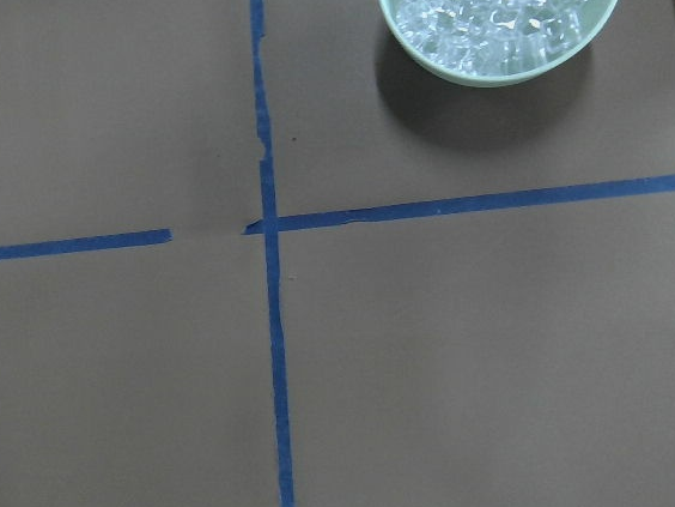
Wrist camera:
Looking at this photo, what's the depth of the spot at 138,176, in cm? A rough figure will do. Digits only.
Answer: 39
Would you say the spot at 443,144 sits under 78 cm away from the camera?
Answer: Yep
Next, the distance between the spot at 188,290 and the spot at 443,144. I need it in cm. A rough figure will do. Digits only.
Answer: 20
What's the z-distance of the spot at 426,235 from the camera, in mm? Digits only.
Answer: 363
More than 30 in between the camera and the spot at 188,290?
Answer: Nope
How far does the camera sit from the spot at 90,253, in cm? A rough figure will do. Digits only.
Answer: 40
